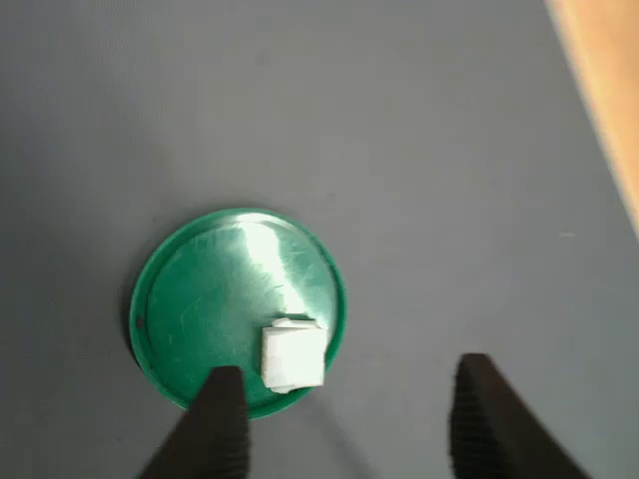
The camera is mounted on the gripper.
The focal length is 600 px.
Prompt: Seen from the camera, which is farther off, the spot at pixel (x=155, y=347) or the spot at pixel (x=567, y=381)?
Response: The spot at pixel (x=567, y=381)

Prompt: How far does the camera sit from the spot at pixel (x=221, y=64)?
Response: 23.5 centimeters

Prompt: Where along the depth axis is the spot at pixel (x=449, y=19), counting from the camera?
Response: 25.5 centimeters

Prompt: Range to the spot at pixel (x=342, y=86)?
Response: 24.8 centimeters

